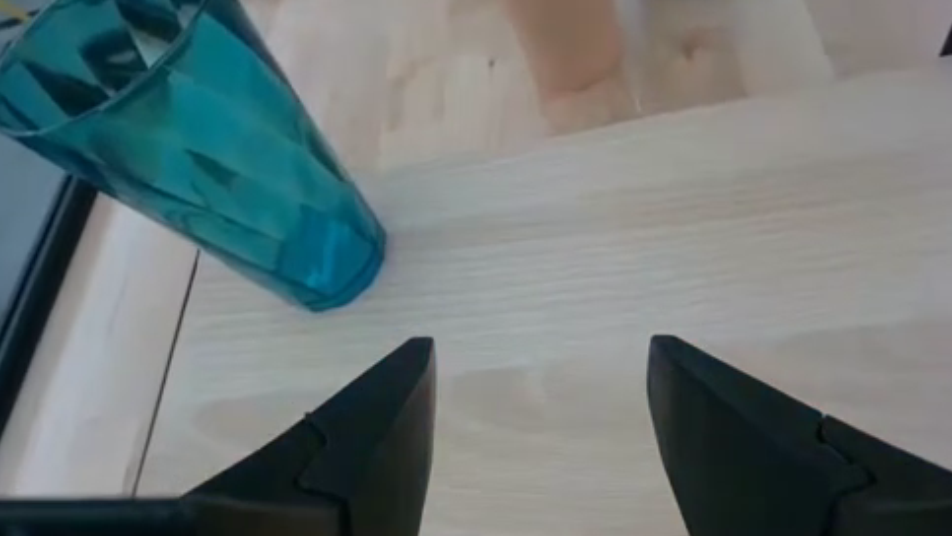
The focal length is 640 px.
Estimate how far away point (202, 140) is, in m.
0.214
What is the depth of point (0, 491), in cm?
38.7
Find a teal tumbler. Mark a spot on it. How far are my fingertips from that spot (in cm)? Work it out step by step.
Where the fingertips would meet: pixel (545, 371), depth ≈ 11.0 cm
Teal tumbler: pixel (140, 91), depth ≈ 18.9 cm
Forward = object depth - fingertip depth = 18.9 - 11.0 = 7.9 cm
Right of the fingertips ≈ -11.3 cm
Down from the fingertips ≈ -6.9 cm
Straight-line distance = √(forward² + right² + down²) = √(7.9² + (-11.3)² + (-6.9)²) = 15.4 cm
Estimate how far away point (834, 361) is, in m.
0.235
